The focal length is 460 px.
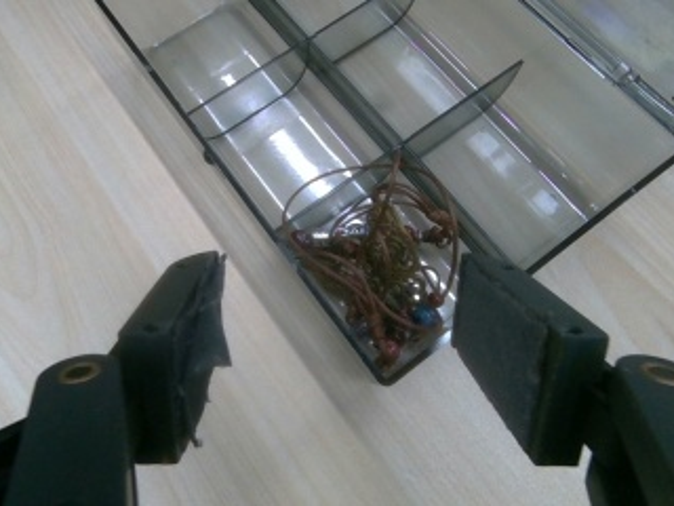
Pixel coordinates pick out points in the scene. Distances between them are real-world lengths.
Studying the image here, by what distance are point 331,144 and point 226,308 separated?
81mm

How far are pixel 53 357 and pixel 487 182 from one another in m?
0.186

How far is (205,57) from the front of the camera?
0.207m

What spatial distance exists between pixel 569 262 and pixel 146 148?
181 millimetres

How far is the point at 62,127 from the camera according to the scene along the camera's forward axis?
195 millimetres

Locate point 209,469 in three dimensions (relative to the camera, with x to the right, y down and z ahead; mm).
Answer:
(-45, 77, 159)

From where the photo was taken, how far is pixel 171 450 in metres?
0.069

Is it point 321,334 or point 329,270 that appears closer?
point 329,270

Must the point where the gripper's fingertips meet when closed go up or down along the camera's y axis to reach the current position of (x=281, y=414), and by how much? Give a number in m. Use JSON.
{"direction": "down", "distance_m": 0.052}

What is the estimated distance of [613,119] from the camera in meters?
0.204

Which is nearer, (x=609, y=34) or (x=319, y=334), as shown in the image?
(x=319, y=334)

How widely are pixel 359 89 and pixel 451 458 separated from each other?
0.500 feet

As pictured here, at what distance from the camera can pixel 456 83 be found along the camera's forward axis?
0.206 metres

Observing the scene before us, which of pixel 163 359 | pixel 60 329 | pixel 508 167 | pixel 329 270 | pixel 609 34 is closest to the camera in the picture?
pixel 163 359

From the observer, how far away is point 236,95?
0.200 m

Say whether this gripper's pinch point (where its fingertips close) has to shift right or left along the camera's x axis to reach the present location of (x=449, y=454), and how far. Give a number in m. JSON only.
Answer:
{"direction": "right", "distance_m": 0.041}

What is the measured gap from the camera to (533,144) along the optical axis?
0.651 feet

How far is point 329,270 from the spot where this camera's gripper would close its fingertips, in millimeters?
36

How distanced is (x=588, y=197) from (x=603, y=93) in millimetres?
50

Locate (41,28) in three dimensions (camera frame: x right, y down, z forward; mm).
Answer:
(-145, -110, 211)

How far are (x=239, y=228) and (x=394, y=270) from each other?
0.226 feet

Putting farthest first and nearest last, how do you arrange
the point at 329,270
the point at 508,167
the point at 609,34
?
the point at 609,34
the point at 508,167
the point at 329,270

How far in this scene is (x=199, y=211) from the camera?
0.186 metres

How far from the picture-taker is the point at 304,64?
0.667 ft

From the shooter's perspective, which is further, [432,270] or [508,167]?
[508,167]

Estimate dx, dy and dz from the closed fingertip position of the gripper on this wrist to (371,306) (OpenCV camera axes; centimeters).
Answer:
(1.2, 1.0, 2.9)

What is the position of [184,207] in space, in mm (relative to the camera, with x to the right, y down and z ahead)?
(-64, -19, 187)
